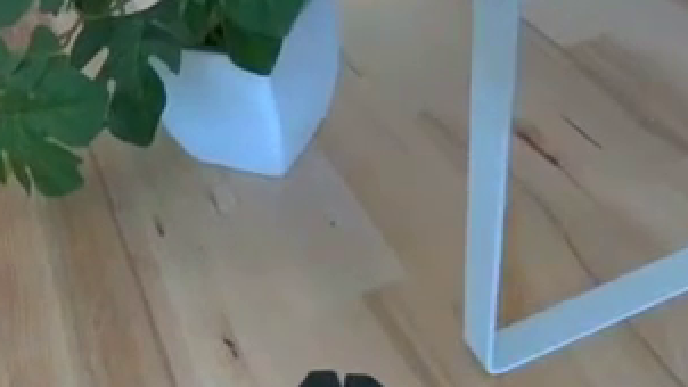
**Question:** Is the spot at (347, 112) less than 30 cm out from the lens? Answer yes or no.
**Answer:** No

**Question:** From where this photo was taken, how far away is the spot at (39, 317)? I need it in centimeters. Digits only.
**Answer:** 28.8

**Question:** Is the camera more than 10 cm away from the spot at (395, 290)? Answer yes or no.
**Answer:** Yes

**Question:** Estimate, in the real 3D scene, the distance from the spot at (347, 112) to the spot at (474, 114). I need it in centimeters. Digits only.
**Answer:** 18.1

